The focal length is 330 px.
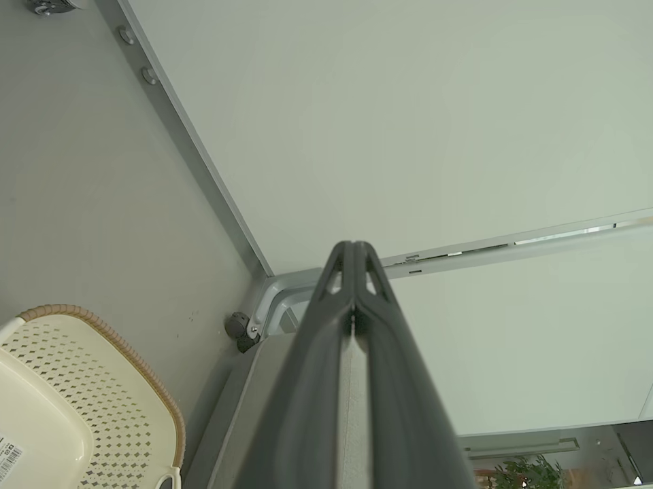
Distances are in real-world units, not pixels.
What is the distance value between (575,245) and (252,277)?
0.88 metres

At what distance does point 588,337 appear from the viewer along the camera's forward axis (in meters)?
0.99

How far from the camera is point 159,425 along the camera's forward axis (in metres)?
0.48

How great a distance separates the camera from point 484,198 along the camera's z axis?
0.76 m

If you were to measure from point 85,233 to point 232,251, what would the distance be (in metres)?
0.42

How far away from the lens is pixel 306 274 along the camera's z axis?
0.96m

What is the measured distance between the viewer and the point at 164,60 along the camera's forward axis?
0.67 metres

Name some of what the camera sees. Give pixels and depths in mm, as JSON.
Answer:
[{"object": "basket", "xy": [77, 381], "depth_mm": 452}]

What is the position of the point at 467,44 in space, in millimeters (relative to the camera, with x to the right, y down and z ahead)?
(259, -368, 581)

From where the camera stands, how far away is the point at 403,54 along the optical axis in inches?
23.90

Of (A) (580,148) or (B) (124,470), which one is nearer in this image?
(B) (124,470)

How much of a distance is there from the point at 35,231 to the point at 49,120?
0.18m

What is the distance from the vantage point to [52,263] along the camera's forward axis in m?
0.50

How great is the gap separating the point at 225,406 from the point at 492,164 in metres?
0.76

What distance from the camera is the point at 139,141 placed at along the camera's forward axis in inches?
27.29

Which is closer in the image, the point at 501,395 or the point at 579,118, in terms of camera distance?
the point at 579,118

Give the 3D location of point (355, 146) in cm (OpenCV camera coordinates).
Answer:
(6.5, -21.7, 72.6)

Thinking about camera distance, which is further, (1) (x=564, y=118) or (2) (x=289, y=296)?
(2) (x=289, y=296)
